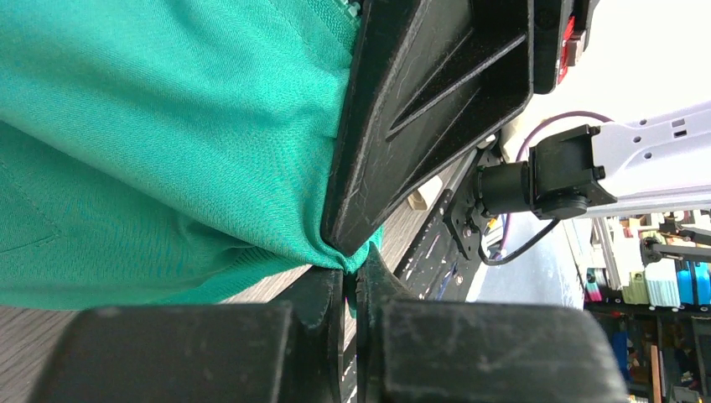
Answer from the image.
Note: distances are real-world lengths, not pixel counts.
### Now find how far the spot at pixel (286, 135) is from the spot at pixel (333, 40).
2.6 cm.

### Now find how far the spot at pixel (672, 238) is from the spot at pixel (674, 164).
111.3 cm.

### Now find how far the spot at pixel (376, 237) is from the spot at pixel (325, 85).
5.3 cm.

